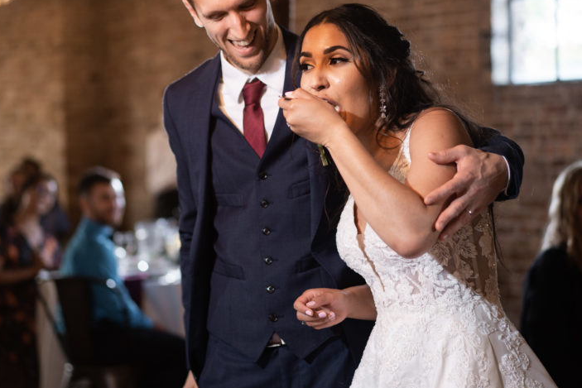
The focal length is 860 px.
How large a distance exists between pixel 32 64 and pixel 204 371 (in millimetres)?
7797

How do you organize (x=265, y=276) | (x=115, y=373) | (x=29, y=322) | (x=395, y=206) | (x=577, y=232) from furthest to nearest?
1. (x=29, y=322)
2. (x=115, y=373)
3. (x=577, y=232)
4. (x=265, y=276)
5. (x=395, y=206)

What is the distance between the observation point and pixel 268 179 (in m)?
1.96

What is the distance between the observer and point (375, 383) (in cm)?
175

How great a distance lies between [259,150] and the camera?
1.99 m

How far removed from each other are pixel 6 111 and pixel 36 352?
5237mm

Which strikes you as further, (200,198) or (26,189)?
(26,189)

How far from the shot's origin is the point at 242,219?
6.57ft

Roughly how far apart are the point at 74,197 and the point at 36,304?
12.8ft

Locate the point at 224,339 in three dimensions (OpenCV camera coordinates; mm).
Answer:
(-158, 346, 2044)

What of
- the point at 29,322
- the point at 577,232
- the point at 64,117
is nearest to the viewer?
the point at 577,232

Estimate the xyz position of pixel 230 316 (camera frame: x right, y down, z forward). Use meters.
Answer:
(-0.14, 0.29, 2.03)

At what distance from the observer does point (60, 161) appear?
29.1 ft

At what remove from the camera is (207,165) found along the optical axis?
203 centimetres

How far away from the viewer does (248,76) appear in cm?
205

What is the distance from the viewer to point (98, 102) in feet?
29.8

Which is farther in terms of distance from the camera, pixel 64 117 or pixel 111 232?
pixel 64 117

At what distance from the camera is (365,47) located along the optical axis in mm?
1687

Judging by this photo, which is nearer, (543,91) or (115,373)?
(115,373)

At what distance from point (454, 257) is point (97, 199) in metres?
3.11

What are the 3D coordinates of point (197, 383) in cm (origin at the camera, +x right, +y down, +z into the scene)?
(-23, 47, 214)

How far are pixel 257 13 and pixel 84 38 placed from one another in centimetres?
745

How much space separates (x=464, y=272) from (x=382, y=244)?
178 millimetres
